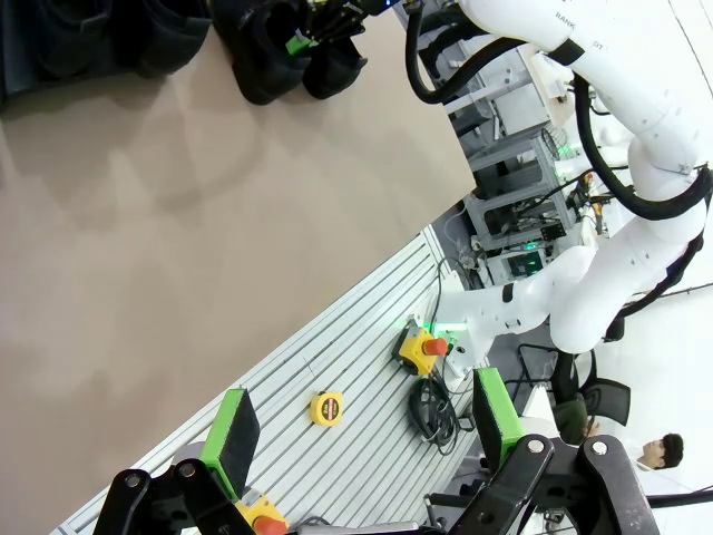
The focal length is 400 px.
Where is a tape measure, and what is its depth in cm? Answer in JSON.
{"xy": [328, 404], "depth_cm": 68.0}
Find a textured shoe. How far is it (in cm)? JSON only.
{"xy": [68, 32], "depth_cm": 21.7}
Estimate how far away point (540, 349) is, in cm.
319.7
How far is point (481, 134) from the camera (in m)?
3.243
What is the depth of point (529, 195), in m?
2.490
